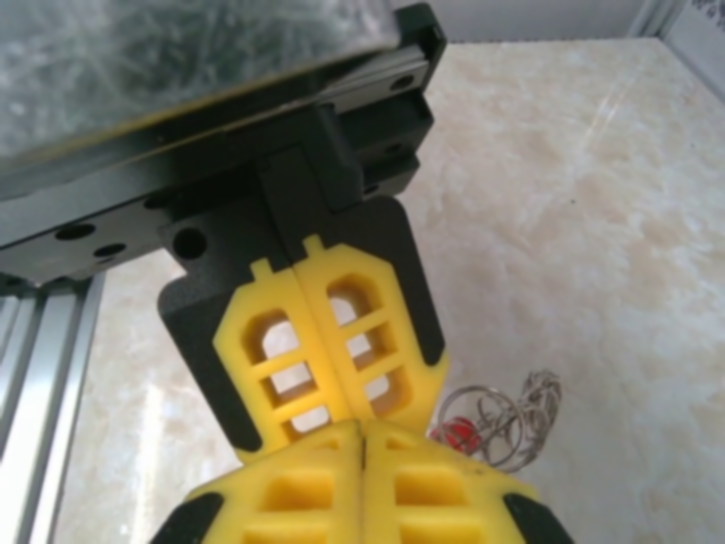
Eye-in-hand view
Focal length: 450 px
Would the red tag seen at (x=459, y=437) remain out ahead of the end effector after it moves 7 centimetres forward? yes
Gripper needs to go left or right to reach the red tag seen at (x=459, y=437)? right
